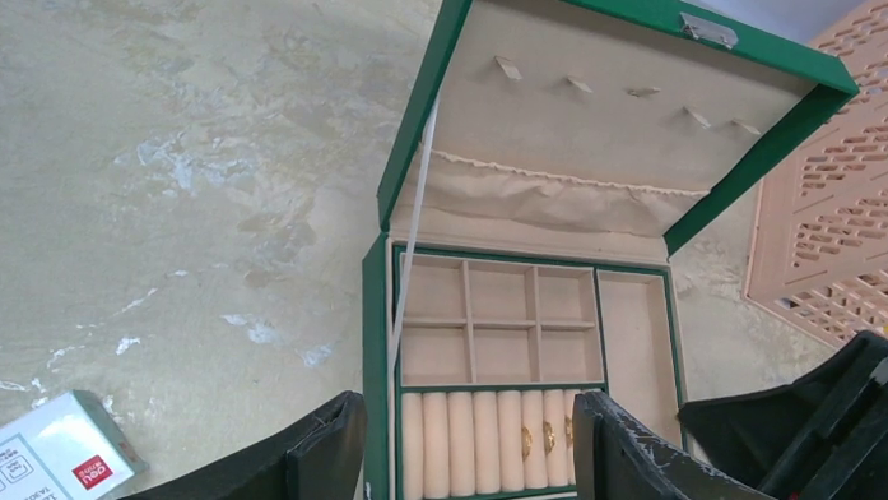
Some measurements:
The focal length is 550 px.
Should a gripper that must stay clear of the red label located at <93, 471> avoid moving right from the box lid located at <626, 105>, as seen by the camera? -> no
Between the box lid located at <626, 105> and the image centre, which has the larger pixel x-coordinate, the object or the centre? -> the object
